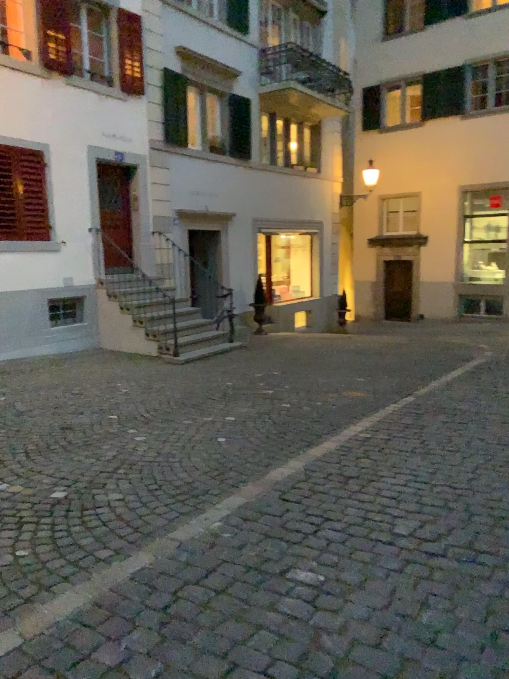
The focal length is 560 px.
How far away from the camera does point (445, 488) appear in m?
3.68

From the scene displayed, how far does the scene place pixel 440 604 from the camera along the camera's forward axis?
2.38 metres

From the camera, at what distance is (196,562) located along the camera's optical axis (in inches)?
109

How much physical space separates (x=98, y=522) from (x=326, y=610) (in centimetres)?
147

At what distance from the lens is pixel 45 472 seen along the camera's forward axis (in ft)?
13.1

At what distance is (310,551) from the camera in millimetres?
2863

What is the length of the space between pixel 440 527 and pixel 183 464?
1.95m

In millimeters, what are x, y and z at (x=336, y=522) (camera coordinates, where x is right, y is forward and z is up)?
(478, 3207, -1093)

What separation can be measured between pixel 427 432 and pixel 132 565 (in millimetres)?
3110

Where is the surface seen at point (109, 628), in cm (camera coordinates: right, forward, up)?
(-58, 224, -119)

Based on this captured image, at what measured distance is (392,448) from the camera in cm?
457

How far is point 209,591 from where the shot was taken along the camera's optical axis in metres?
2.50

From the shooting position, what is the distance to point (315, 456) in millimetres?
4430

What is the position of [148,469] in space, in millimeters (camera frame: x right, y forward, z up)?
(-771, 4105, -1009)

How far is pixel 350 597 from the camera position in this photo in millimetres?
2441
